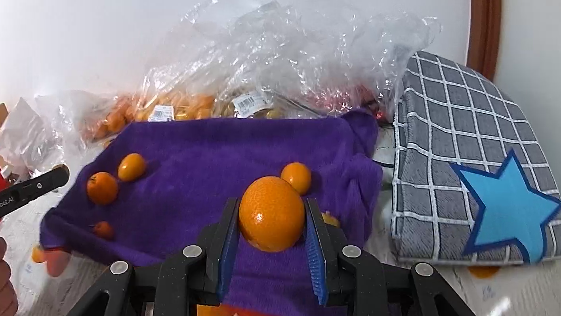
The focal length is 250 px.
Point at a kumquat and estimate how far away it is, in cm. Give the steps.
Pixel: (296, 177)
Edges: (286, 165), (310, 186)
Span in pixels = √((310 - 286)² + (186 - 165)²) = 32 px
Actual span ≈ 3.1 cm
Depth = focal length × actual span / span in pixels = 250 × 3.1 / 32 = 24.2 cm
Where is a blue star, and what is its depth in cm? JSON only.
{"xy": [480, 174], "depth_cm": 19.2}
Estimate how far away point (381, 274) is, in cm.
6.4
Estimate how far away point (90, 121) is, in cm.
36.9
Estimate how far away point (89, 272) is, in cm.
17.6
